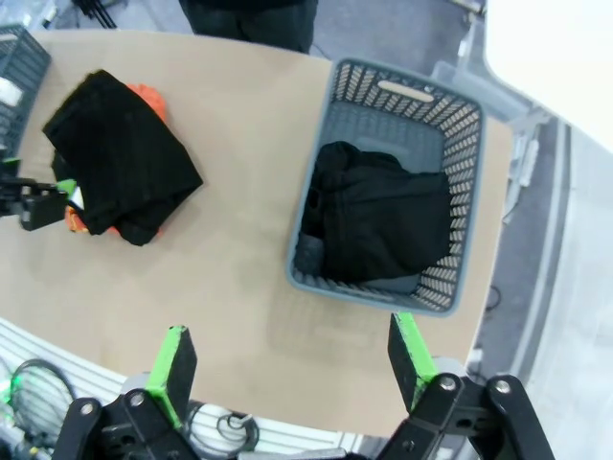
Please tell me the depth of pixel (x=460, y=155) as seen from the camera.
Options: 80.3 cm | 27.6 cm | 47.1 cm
47.1 cm
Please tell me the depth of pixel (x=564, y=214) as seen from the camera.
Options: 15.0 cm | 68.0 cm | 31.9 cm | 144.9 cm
144.9 cm
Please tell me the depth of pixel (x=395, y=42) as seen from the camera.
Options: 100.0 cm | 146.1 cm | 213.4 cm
146.1 cm
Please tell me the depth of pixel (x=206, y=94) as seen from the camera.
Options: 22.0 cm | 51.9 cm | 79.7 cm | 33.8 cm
51.9 cm
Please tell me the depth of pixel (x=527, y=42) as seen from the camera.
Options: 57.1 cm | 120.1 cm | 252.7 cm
57.1 cm
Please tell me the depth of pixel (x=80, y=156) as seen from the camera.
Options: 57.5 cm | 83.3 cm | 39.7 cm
39.7 cm
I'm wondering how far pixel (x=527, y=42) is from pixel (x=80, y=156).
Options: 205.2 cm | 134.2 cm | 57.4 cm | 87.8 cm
87.8 cm
